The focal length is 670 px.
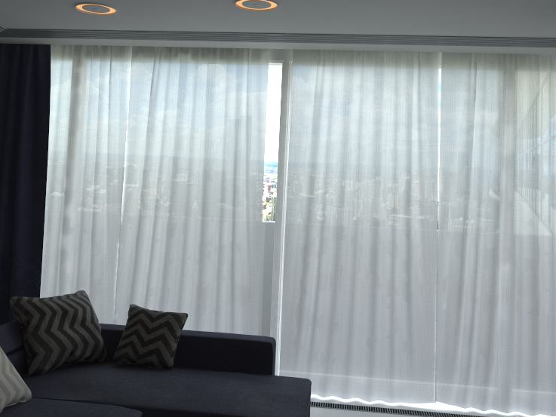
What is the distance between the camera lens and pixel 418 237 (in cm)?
496

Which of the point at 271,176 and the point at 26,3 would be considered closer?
the point at 26,3

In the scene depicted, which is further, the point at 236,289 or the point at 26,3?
the point at 236,289

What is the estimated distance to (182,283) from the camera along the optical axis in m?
5.16

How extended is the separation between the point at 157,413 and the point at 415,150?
2579 millimetres

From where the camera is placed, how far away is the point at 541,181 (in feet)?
16.0

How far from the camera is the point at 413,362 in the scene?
16.2ft

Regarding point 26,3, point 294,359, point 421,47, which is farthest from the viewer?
point 294,359

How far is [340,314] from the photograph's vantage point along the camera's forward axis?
5024 millimetres

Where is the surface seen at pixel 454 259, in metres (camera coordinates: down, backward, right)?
(0.36, -4.93, 1.28)

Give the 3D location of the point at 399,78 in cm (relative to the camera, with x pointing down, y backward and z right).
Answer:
(-97, -493, 91)

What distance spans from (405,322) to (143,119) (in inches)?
98.5

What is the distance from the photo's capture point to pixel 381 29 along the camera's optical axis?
13.9 feet

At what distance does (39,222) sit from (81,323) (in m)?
1.22

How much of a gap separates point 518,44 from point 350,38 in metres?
1.14

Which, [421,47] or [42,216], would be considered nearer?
[421,47]

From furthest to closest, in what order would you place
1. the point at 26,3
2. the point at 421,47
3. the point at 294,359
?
the point at 294,359, the point at 421,47, the point at 26,3

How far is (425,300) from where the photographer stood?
495cm

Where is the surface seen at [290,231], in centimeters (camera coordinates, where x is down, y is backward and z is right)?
(16, -503, 9)

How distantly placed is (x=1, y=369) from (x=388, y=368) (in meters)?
2.69

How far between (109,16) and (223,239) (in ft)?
6.15

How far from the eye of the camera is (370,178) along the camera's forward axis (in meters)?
4.98

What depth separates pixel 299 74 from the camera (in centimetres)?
500
